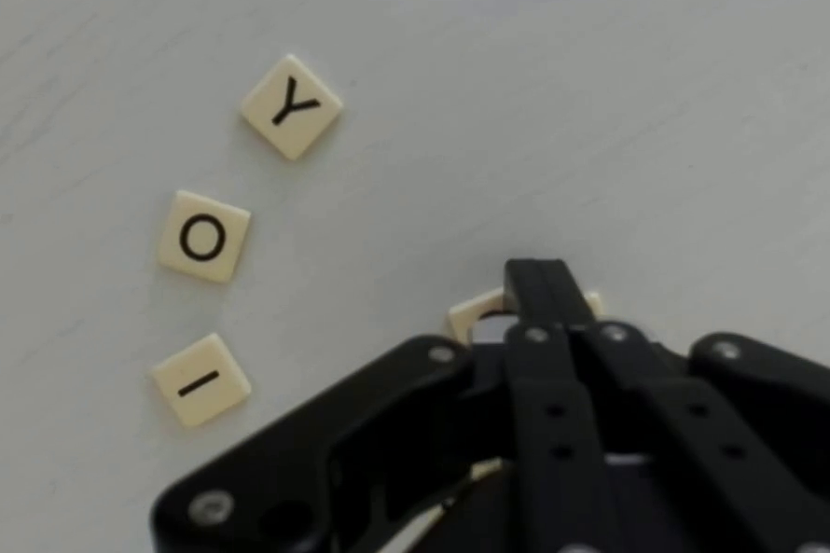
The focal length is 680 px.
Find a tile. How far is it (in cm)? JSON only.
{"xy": [290, 108], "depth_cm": 16.4}
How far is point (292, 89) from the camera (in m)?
0.16
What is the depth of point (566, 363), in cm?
11.9
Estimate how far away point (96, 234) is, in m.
0.17
